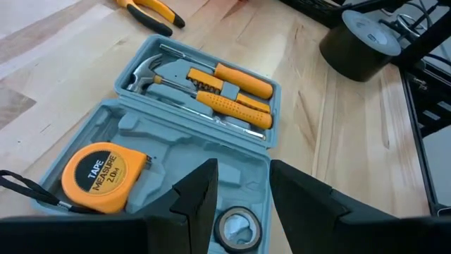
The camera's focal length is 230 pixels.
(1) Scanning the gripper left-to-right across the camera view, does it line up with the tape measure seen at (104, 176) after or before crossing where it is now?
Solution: before
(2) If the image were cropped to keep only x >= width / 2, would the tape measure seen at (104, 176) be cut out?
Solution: yes
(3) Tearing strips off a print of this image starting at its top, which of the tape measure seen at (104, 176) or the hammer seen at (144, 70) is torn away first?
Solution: the hammer
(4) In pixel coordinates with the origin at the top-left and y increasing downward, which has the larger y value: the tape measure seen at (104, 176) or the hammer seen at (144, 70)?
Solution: the tape measure
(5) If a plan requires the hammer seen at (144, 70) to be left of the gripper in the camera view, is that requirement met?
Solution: yes
